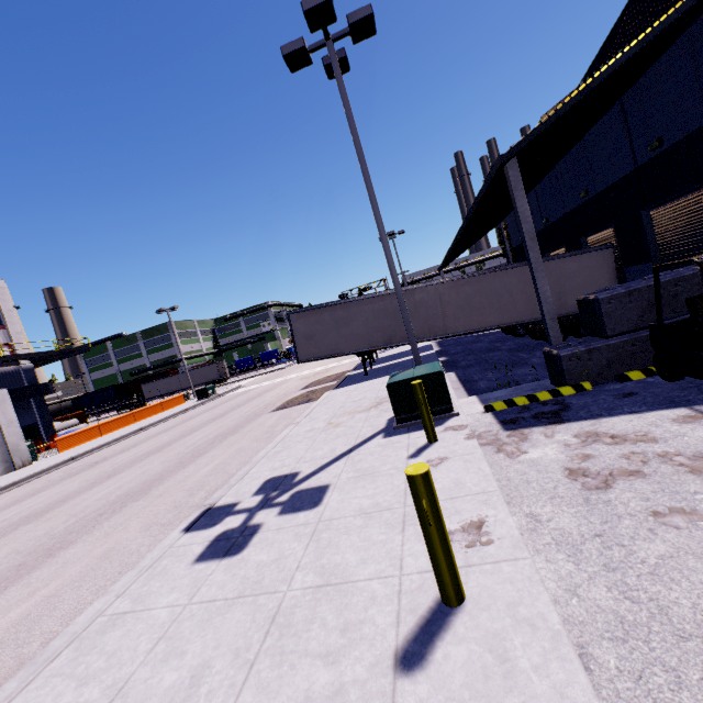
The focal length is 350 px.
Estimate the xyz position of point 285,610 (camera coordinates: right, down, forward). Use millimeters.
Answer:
(-658, 2561, 3480)

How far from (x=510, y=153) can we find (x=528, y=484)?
7.49 meters

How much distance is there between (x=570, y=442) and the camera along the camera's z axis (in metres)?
5.46

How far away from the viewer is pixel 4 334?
2933cm

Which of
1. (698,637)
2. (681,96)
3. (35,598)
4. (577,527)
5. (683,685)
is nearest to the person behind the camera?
(683,685)

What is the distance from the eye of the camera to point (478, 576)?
3.21 metres

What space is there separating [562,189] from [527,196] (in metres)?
5.09

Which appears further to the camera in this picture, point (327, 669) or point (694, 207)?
point (694, 207)

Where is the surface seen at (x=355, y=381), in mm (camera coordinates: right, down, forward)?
(186, 1465, 17047)

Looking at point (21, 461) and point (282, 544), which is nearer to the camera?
point (282, 544)

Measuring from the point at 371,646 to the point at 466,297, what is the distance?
15629mm

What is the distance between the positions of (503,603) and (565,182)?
21.0m

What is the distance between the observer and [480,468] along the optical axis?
5152 mm

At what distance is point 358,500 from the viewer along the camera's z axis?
5.26 meters

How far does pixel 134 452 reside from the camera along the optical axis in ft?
55.6

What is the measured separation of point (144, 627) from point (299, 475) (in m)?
3.43

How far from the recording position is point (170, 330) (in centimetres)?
7481

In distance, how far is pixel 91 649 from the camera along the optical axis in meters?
3.72

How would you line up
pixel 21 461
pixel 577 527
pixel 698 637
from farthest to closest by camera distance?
pixel 21 461
pixel 577 527
pixel 698 637

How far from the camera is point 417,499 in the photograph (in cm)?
292

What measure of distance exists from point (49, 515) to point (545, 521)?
42.5ft

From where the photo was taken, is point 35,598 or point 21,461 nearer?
point 35,598

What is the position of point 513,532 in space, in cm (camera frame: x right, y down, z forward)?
(168, 187, 364)
